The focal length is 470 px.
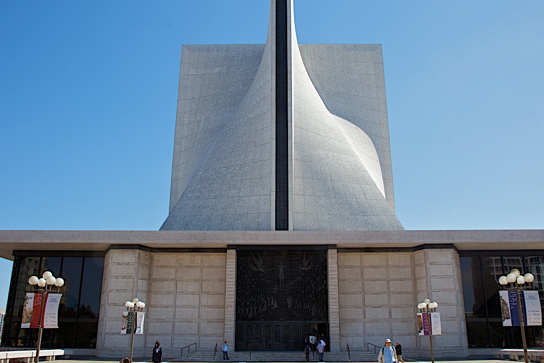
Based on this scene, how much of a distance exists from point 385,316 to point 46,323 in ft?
53.3

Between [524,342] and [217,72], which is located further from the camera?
[217,72]

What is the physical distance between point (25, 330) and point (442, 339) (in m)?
21.8

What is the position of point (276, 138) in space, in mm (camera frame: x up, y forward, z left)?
(2701, 29703, -269)

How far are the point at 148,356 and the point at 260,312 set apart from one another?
6.09m

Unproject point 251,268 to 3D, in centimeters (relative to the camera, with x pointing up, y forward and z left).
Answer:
(-463, 2525, 110)

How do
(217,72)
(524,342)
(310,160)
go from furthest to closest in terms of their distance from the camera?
(217,72), (310,160), (524,342)

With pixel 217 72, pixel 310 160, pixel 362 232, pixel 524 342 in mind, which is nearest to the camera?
pixel 524 342

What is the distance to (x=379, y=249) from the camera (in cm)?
2564

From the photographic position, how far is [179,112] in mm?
38762

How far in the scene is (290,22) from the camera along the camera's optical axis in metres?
33.5

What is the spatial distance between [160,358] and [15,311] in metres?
16.3

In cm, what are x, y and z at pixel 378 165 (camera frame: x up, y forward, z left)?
(125, 3689, -837)

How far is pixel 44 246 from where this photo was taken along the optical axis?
25.9 metres

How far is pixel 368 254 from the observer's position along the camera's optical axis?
25.7m

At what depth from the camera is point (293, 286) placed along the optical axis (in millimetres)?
25079

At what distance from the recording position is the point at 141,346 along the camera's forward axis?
24.3m

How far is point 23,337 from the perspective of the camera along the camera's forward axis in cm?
2533

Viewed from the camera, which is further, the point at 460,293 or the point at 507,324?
the point at 460,293

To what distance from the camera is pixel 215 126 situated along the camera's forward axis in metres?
36.2

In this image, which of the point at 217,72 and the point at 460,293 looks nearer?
the point at 460,293

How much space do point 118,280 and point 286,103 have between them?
15.0m

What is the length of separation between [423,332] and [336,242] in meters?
6.23
